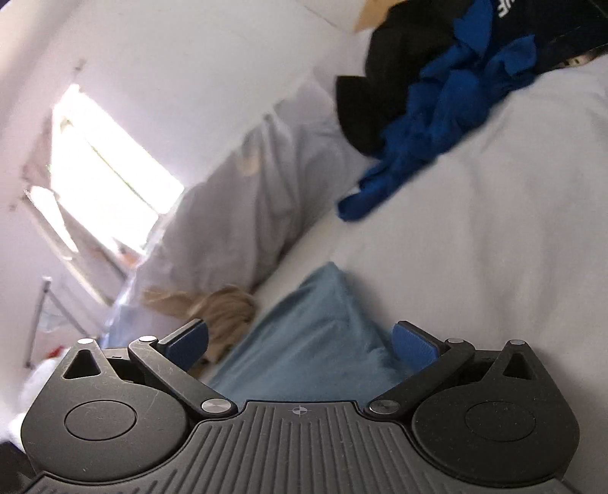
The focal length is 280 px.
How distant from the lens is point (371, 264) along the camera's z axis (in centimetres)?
23.7

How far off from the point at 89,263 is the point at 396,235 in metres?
1.586

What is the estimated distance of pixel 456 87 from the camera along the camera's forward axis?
274mm

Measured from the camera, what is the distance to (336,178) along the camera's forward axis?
62.1cm

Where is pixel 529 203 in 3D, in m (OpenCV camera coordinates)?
(0.119, -0.027, 0.111)

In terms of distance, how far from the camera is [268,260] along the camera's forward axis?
648mm

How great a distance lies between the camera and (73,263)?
1.381m

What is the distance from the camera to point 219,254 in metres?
0.656

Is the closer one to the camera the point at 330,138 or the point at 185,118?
the point at 330,138

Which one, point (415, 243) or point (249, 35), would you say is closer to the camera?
point (415, 243)

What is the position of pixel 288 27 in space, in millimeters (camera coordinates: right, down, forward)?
(-49, -1082, 1045)

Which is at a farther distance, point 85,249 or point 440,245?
point 85,249

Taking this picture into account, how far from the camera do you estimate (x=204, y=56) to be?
1088 mm

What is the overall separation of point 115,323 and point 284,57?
126.7 centimetres

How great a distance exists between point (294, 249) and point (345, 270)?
0.363 m

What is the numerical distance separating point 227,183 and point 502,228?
665mm

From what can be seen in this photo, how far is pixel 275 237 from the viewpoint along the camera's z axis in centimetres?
65.2

